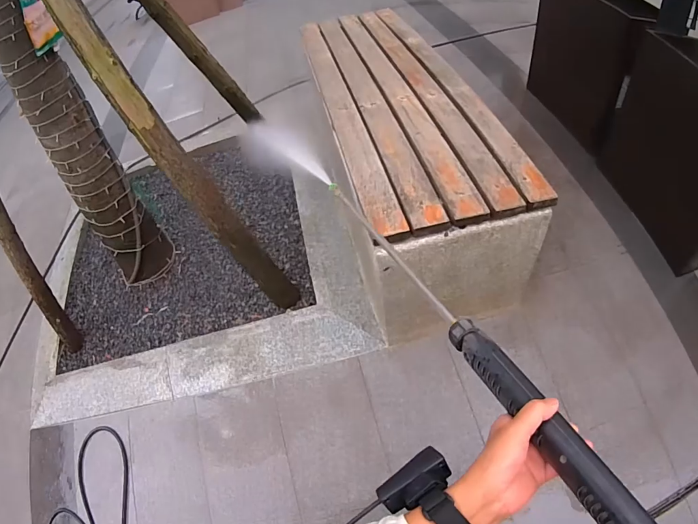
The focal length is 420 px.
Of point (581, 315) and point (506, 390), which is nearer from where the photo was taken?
point (506, 390)

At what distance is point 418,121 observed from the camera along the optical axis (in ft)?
4.11

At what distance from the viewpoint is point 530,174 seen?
41.19 inches

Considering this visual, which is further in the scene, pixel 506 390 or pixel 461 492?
pixel 506 390

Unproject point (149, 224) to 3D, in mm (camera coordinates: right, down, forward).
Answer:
(-851, -168, 1638)

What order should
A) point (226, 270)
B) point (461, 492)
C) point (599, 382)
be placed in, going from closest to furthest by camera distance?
point (461, 492)
point (599, 382)
point (226, 270)

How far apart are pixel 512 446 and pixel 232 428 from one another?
47.91 inches

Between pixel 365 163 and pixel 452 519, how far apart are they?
0.99 m

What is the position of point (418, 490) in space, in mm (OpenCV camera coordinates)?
(56, 194, 316)

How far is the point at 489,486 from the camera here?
299 mm

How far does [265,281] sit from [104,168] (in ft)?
2.53

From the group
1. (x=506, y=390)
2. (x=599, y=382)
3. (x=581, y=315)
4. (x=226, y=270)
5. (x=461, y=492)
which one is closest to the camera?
(x=461, y=492)

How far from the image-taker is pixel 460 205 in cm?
100.5

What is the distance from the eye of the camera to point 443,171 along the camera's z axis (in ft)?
3.57

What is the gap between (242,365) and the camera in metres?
1.43

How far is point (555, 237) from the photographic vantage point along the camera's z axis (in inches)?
64.24

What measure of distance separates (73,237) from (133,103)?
146.7 cm

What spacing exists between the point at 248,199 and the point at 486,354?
179.9 cm

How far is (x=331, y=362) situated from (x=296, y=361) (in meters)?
0.13

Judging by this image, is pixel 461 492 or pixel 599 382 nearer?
pixel 461 492

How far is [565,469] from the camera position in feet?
0.96

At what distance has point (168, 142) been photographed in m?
1.07

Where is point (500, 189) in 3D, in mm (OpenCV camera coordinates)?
(387, -193, 1024)
